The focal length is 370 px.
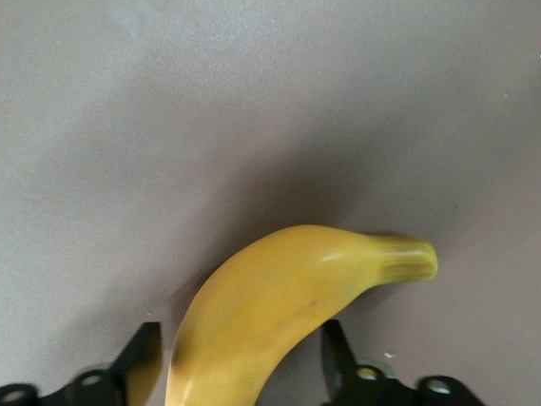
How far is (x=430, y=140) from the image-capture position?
14.8 centimetres

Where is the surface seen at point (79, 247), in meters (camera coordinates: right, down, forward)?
(-0.076, 0.018, 0.144)

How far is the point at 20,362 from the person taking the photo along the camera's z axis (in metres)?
0.15

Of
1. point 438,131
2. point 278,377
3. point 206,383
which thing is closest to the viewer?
point 206,383

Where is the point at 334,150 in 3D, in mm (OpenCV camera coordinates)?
(25, -21, 145)

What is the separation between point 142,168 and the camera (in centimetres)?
13.9

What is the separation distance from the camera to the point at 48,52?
0.12 m

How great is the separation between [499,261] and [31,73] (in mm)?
205

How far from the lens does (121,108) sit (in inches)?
5.22

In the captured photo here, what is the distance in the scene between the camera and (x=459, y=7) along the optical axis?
13.6cm

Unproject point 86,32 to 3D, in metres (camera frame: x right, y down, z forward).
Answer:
(-0.064, -0.059, 0.125)

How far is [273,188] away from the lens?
14.7 cm

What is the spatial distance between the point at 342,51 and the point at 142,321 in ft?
0.45

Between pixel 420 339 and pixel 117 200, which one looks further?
pixel 420 339

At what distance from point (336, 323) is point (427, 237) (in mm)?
54

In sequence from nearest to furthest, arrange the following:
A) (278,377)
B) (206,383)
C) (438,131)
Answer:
(206,383)
(438,131)
(278,377)

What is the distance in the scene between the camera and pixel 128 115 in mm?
134

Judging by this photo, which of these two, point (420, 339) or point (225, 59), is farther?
point (420, 339)

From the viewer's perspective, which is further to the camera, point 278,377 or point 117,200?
point 278,377

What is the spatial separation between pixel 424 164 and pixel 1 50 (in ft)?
0.53

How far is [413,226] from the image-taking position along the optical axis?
158 mm

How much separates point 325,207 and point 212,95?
0.206 feet
